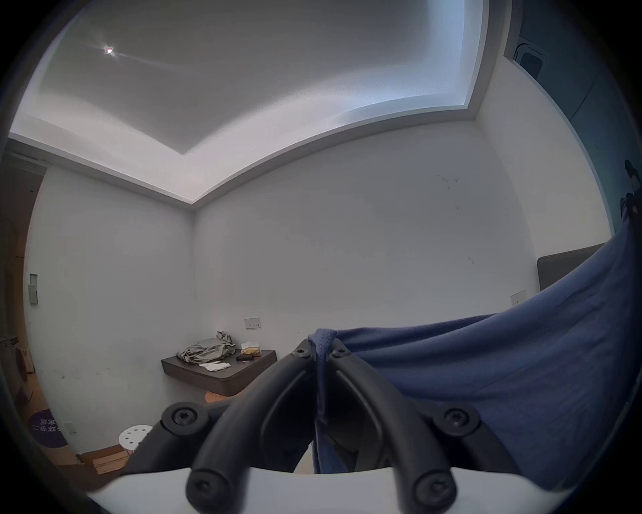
what is distance between the dark wall shelf located at x=222, y=375 and point x=361, y=151
Answer:
About 1.95 metres
How much further away from here is point x=218, y=256 than the dark wall shelf located at x=222, y=375?
Answer:
About 0.79 metres
Q: distance between point x=218, y=256 and point x=282, y=233?
Answer:
About 0.76 metres
